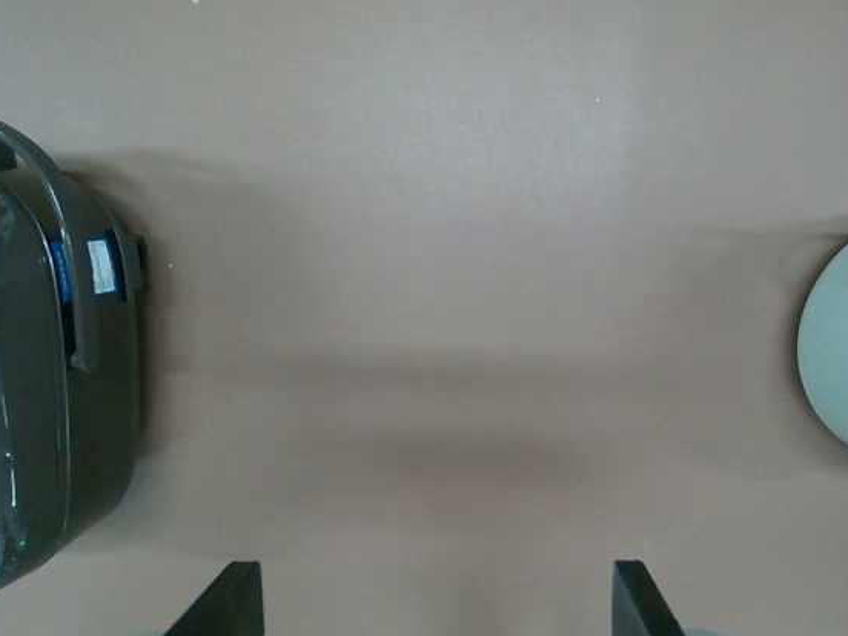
Image-frame vertical shift to point the gripper at the lid located at (22, 357)	up
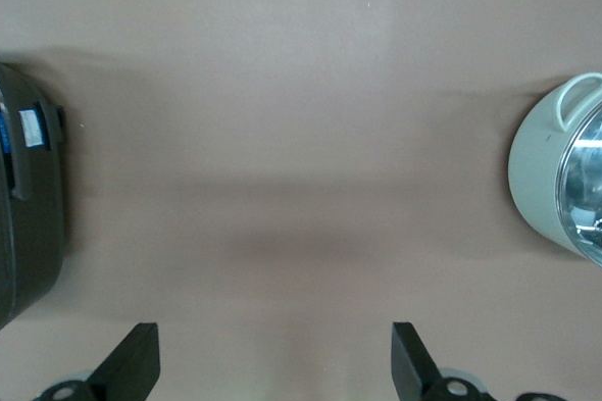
Image-frame vertical shift to point the gripper at the lid located at (591, 177)	up
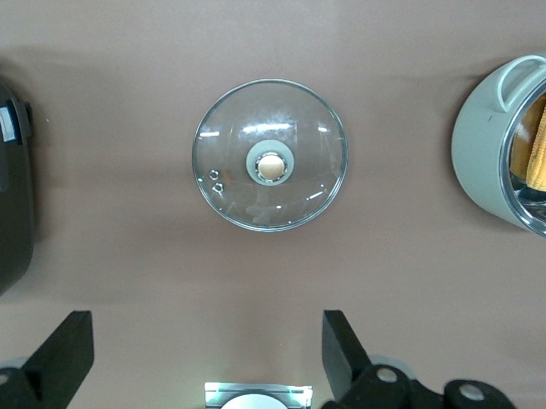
Image-frame vertical shift to point the gripper at the lid located at (268, 148)	up
